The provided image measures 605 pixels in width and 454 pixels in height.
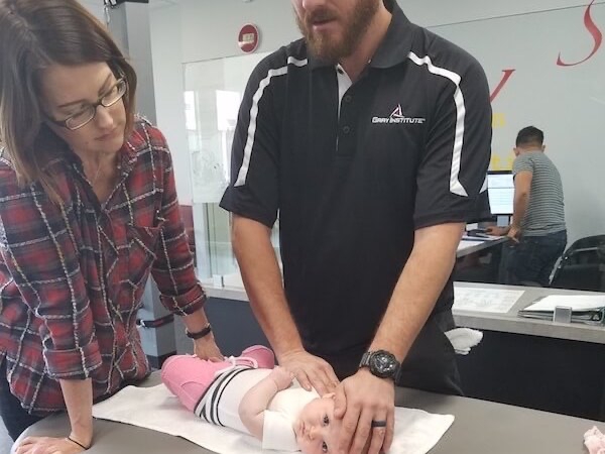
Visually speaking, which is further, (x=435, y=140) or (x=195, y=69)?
(x=195, y=69)

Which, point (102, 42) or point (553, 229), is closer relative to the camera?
point (102, 42)

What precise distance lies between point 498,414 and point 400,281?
301 mm

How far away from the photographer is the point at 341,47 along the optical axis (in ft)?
4.00

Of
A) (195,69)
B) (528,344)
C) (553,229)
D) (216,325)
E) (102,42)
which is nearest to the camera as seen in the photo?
(102,42)

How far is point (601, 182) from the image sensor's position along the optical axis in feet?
13.2

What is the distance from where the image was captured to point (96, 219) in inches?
43.5

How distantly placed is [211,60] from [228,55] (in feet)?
0.64

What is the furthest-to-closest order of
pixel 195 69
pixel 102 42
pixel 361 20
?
pixel 195 69 → pixel 361 20 → pixel 102 42

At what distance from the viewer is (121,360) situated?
1.25 metres

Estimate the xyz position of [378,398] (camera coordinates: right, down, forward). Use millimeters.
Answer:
(126, 282, 971)

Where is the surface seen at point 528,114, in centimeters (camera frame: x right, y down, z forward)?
(164, -82, 427)

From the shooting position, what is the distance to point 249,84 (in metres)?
1.35

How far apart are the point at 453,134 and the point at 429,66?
0.52 feet

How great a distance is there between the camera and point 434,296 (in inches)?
44.3

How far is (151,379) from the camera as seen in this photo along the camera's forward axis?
53.5 inches

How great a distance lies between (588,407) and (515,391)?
10.1 inches

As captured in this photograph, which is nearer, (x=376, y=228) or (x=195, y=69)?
(x=376, y=228)

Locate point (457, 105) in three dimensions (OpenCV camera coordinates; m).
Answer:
(0.31, -0.24, 1.17)

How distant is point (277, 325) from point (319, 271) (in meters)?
0.15

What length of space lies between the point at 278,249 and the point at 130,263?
448 millimetres

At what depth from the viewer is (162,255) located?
129cm

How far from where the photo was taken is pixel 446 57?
47.5 inches
